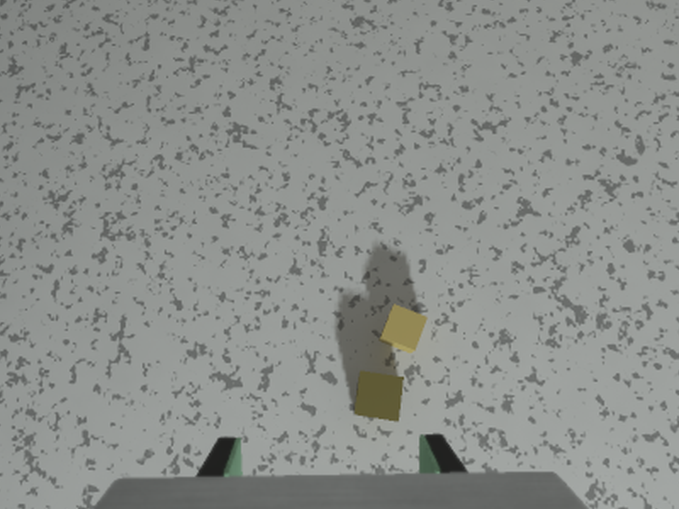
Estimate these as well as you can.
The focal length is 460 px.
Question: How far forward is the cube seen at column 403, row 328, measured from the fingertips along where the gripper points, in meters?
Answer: ~0.194 m

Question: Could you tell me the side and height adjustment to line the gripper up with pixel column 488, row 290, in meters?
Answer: 0.138 m to the right and 0.019 m up

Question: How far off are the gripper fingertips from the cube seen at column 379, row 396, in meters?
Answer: ~0.183 m

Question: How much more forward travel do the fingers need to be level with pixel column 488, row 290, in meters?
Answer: ~0.229 m

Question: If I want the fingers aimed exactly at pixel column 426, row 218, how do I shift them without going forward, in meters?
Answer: 0.091 m to the right and 0.080 m up

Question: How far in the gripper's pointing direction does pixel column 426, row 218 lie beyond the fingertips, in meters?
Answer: ~0.257 m

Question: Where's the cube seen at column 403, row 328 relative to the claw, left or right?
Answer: Right

